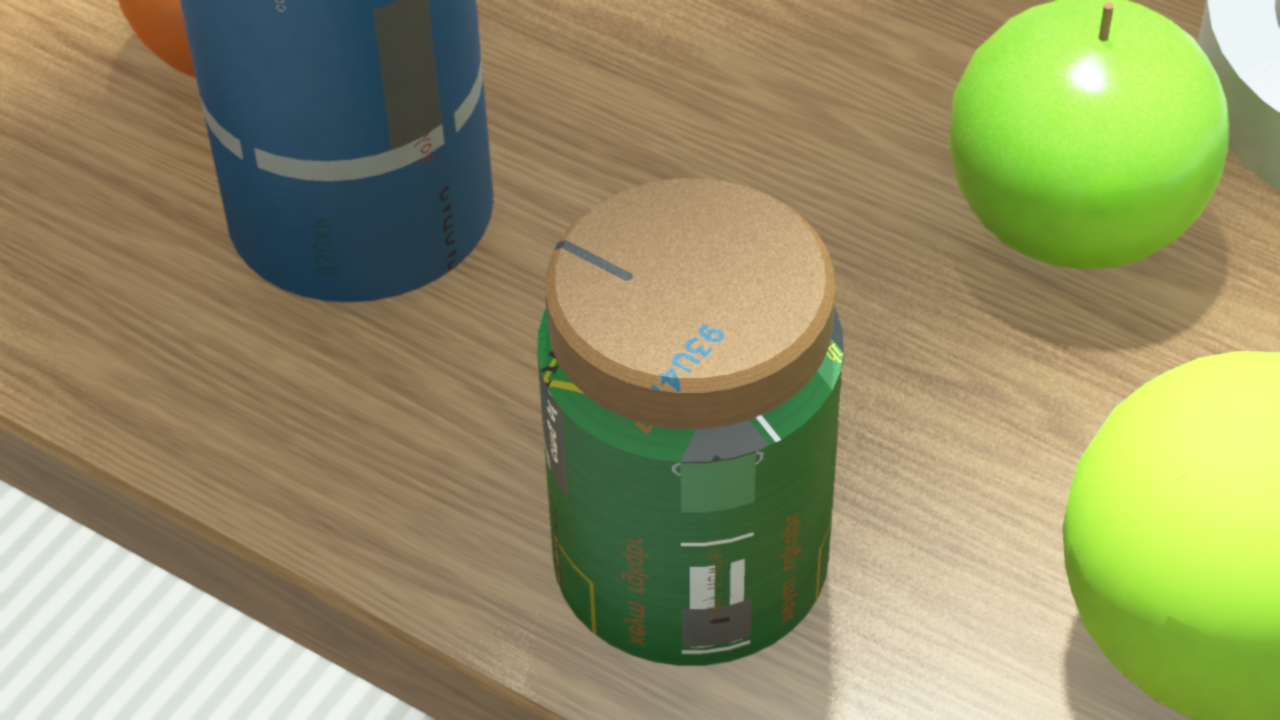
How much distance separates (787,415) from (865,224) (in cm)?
15.3

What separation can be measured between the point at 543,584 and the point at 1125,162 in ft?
0.545

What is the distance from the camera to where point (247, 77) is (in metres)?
0.550

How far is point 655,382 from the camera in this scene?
465mm

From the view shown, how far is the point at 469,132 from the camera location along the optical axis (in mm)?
586

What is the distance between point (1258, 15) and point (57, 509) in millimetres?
332

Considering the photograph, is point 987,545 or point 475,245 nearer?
point 987,545

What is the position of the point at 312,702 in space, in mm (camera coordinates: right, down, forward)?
(-207, 216, 1543)

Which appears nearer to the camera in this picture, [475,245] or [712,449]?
[712,449]

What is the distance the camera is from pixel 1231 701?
490mm

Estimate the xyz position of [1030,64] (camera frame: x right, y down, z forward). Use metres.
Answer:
(0.092, -0.070, 0.576)

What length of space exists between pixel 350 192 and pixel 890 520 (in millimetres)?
147

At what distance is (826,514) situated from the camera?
1.712ft

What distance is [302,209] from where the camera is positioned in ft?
1.896

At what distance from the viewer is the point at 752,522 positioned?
495 mm

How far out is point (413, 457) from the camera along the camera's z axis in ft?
1.894

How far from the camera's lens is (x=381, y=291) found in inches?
23.62

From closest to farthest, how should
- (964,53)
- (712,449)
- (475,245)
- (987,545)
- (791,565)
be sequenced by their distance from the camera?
(712,449) < (791,565) < (987,545) < (475,245) < (964,53)

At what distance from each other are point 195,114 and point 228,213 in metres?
0.062

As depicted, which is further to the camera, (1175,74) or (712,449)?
(1175,74)

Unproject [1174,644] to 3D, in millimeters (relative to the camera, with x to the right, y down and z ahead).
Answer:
(106, 57, 486)

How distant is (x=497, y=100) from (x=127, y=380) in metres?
0.130

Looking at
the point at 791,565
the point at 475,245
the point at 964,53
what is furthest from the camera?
the point at 964,53
